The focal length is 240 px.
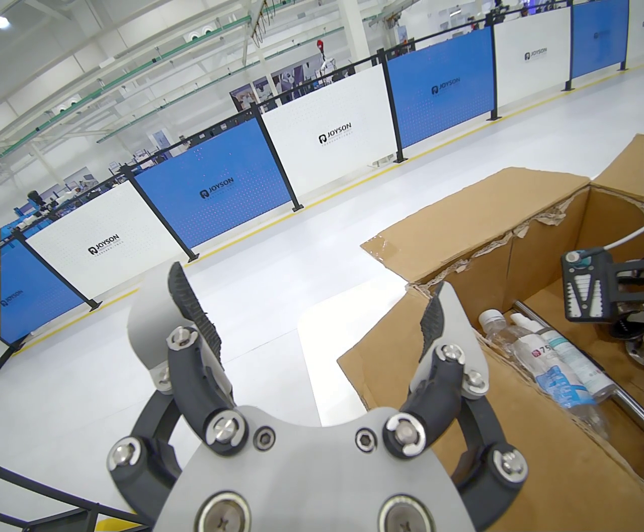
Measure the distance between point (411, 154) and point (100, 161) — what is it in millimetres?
9639

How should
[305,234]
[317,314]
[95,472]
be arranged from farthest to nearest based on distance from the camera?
1. [305,234]
2. [95,472]
3. [317,314]

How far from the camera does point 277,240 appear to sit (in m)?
2.426

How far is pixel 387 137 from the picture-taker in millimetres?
2751

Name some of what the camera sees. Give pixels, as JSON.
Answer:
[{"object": "box", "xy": [477, 201]}]

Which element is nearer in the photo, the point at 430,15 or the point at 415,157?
the point at 415,157

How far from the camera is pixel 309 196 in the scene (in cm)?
290.9

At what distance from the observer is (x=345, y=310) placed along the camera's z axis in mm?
524

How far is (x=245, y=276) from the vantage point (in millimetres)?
2135

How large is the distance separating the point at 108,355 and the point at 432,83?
4243mm

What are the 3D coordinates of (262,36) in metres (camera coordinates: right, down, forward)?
(-1.550, -7.135, 6.924)

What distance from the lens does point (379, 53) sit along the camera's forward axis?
93.30 inches

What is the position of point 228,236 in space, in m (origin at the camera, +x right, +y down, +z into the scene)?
(-1.018, -0.423, 2.894)

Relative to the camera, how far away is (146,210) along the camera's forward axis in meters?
2.562

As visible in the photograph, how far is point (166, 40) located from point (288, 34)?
143.20 inches

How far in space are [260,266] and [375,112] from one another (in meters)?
2.105

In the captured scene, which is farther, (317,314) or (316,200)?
(316,200)

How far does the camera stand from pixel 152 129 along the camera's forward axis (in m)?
7.584
